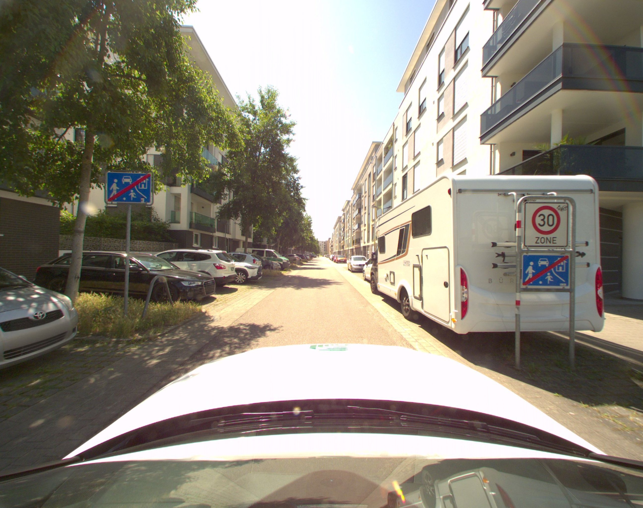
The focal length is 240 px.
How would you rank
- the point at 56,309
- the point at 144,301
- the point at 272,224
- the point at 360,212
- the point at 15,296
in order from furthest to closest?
the point at 360,212
the point at 272,224
the point at 144,301
the point at 56,309
the point at 15,296

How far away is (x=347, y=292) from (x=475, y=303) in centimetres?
603

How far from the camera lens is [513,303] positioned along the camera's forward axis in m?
3.52

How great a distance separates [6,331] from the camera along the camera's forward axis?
2764 millimetres

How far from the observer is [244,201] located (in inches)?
666

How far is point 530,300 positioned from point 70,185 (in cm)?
955

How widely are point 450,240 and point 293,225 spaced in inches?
1041

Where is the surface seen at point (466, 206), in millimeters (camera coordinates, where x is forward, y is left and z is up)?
(3705, -2162, 700)

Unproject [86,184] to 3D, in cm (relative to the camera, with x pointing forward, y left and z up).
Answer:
(551, 549, 155)

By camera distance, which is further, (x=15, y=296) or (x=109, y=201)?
(x=109, y=201)

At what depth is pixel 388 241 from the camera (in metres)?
6.92

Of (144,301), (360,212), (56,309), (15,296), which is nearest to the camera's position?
(15,296)

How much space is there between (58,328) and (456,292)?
18.4 ft

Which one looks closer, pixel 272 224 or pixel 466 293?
pixel 466 293

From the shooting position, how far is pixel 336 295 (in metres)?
8.95

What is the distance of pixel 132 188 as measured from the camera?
194 inches

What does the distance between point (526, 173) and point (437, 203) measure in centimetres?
126

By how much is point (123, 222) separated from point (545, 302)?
58.6 ft

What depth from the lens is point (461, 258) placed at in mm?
3688

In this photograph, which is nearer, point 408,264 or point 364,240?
point 408,264

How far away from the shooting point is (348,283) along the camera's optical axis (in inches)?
482

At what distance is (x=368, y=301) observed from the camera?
7.74m

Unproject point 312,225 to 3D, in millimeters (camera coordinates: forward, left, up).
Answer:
(78220, 4361, 8852)
